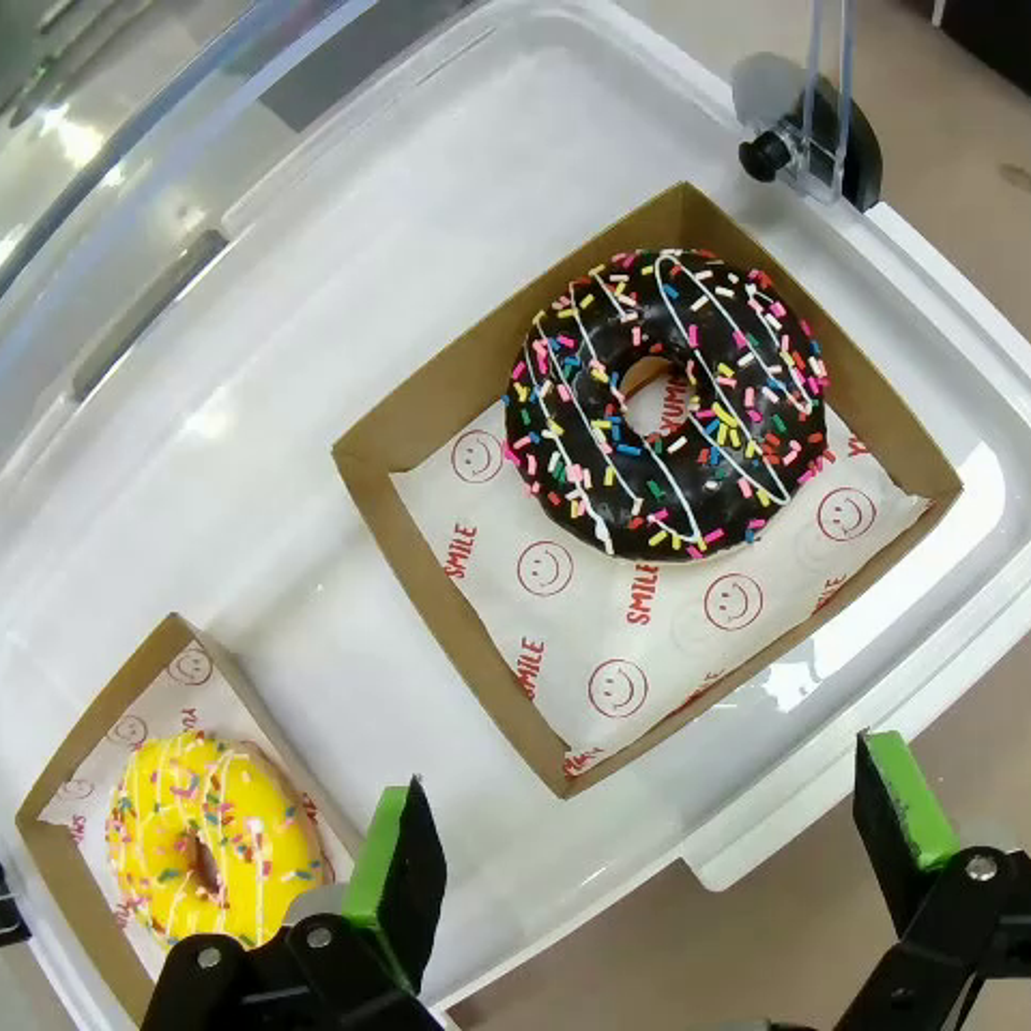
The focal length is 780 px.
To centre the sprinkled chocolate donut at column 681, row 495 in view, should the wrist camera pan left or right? right
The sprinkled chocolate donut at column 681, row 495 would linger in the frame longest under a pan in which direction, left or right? right
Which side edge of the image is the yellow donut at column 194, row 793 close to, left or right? left
